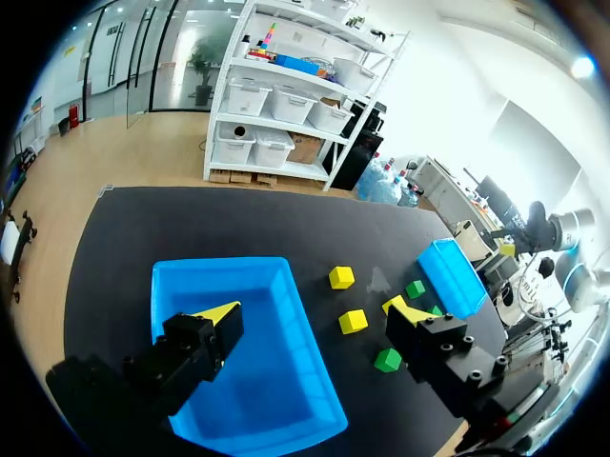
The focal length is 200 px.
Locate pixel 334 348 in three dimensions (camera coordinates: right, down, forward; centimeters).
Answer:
(3.0, 17.4, 26.4)

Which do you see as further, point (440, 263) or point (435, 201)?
point (435, 201)

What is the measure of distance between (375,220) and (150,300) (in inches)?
21.20

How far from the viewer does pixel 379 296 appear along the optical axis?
0.37 meters

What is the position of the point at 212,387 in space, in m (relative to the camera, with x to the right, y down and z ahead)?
(-0.123, 0.185, 0.164)

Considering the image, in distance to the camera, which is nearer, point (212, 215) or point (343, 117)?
point (212, 215)

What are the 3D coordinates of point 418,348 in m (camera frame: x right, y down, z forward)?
(0.048, 0.054, 0.072)

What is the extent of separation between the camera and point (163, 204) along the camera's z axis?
300 millimetres

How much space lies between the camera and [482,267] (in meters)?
1.70

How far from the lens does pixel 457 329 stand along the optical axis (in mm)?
63

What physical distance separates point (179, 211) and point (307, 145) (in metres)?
1.51

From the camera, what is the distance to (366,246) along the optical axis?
17.76 inches

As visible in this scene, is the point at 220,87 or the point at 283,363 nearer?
the point at 283,363

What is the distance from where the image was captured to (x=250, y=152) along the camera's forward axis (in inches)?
58.80

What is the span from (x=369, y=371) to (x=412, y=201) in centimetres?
177.5

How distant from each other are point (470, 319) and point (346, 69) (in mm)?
1613

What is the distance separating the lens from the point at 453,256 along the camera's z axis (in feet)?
1.74

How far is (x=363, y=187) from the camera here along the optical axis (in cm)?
197.0

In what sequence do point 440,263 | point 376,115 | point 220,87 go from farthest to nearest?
point 376,115
point 220,87
point 440,263

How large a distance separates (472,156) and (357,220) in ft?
12.61

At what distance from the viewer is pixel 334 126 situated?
55.54 inches

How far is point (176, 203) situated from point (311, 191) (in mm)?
1530

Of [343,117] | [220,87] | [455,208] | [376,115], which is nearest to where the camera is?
[220,87]
